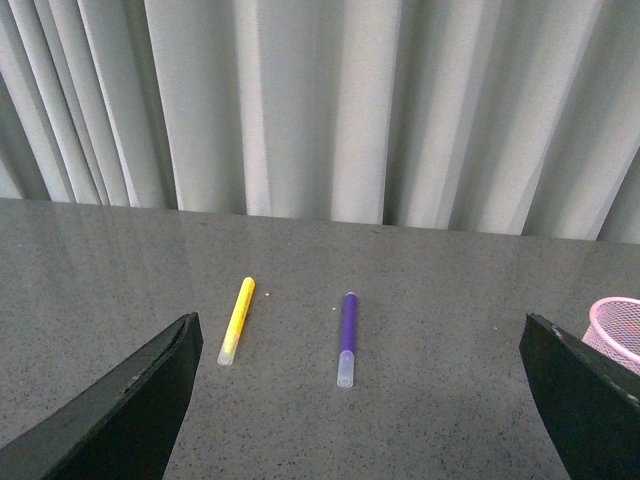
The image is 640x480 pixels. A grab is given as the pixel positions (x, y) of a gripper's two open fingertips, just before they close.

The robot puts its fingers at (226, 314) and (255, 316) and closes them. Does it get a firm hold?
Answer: Yes

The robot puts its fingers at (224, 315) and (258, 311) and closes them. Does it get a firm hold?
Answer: Yes

